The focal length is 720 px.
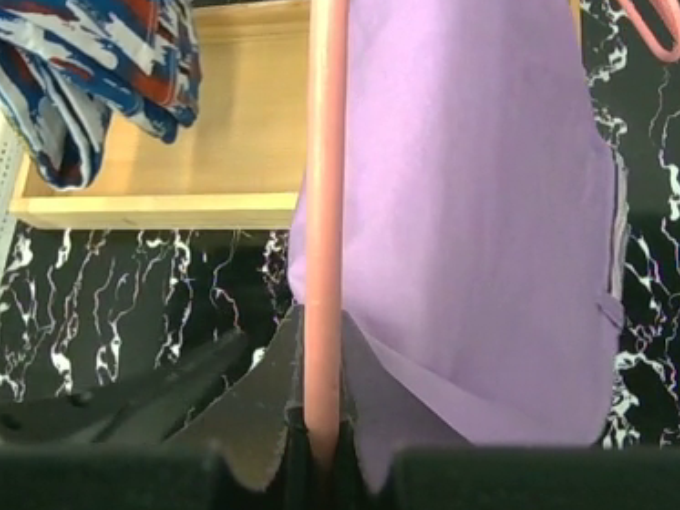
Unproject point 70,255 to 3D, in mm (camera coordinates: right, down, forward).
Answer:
(-289, 1, 759)

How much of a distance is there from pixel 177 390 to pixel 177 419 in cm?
1.5

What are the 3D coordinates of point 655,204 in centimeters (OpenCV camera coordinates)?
(27.3, -4.4, 62.0)

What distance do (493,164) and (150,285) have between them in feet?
1.941

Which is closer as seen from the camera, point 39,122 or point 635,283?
point 39,122

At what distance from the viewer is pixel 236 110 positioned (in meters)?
0.760

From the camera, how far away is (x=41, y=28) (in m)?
0.436

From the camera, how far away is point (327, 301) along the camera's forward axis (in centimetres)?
8.8

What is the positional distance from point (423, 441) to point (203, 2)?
2.728 feet

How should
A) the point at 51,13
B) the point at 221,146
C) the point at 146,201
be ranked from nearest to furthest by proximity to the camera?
the point at 51,13 → the point at 146,201 → the point at 221,146

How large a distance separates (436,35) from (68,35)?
36.2cm

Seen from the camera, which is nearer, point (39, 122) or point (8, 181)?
point (39, 122)

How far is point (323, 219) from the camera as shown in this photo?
0.267 ft

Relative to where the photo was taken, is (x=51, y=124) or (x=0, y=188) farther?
(x=0, y=188)

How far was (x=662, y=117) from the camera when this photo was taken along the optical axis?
0.644 meters

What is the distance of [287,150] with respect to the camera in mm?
727

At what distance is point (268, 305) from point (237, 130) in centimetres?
19.6

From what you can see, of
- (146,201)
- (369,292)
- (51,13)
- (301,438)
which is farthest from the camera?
(146,201)

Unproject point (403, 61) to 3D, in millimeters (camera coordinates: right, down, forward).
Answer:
(15, -47, 172)

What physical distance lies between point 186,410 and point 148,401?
0.090ft

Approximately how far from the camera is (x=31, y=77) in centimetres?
46.6

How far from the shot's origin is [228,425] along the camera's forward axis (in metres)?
0.086

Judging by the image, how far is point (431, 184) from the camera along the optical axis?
0.537ft
